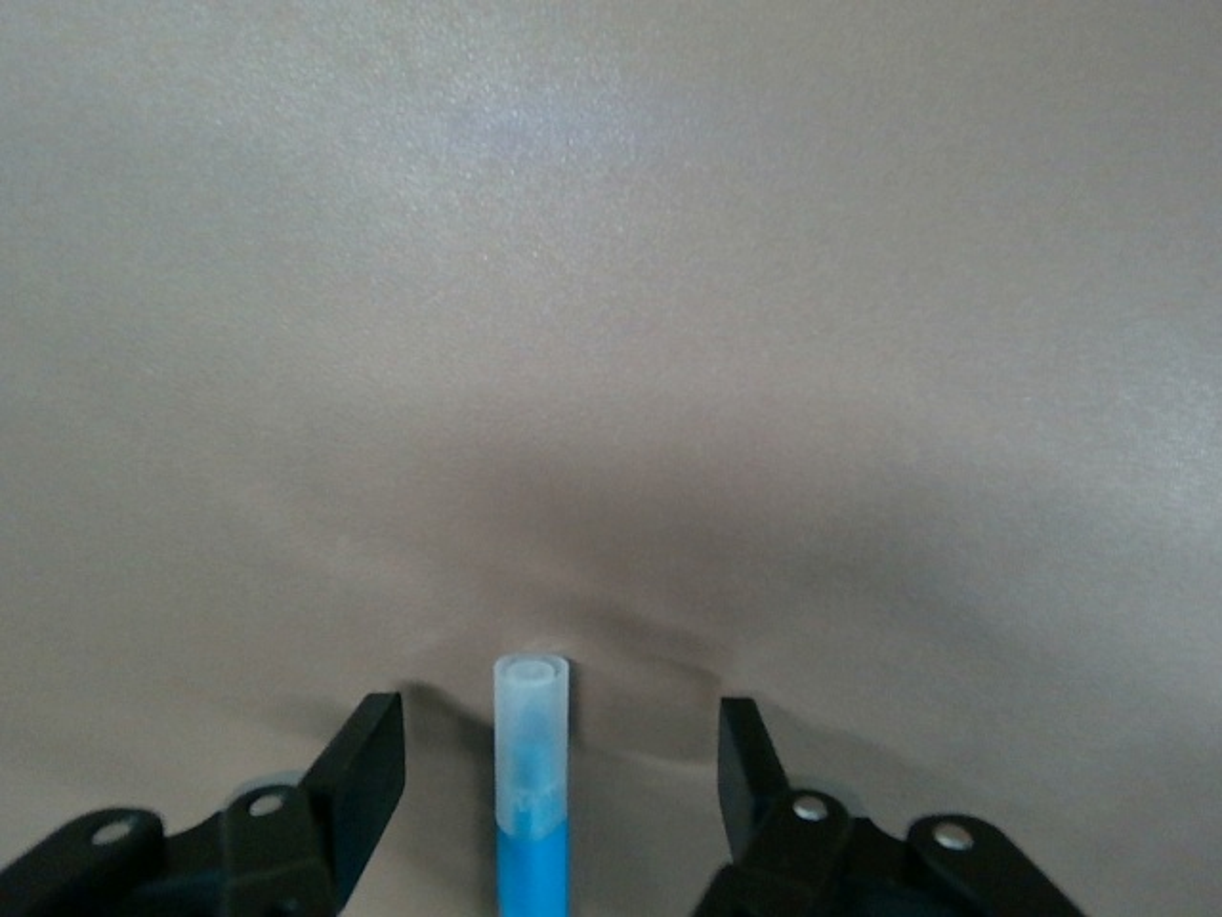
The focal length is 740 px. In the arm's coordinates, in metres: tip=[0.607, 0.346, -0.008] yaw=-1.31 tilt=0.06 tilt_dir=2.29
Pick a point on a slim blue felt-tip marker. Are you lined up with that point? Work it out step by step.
Slim blue felt-tip marker: at (533, 860)
Spot straight below the gripper: (566, 730)
Offset right in the image ≈ -0.005 m
Offset up in the image ≈ -0.020 m
Image right, in the arm's axes = (cos(yaw), sin(yaw)) = (cos(-1.31), sin(-1.31)) = (0.258, -0.966)
Image up, in the arm's axes = (-sin(yaw), cos(yaw)) = (0.966, 0.258)
Move = offset right × image right + offset up × image up = -0.005 × (0.258, -0.966) + (-0.020) × (0.966, 0.258) = (-0.021, 0.000) m
Goal = tip + move = (0.607, 0.346) + (-0.021, 0.000) = (0.586, 0.346) m
Length of the move = √((-0.021)² + 0.000²) = 0.021 m
Lined up (within 0.02 m)? 0.021 ≥ 0.02, so no
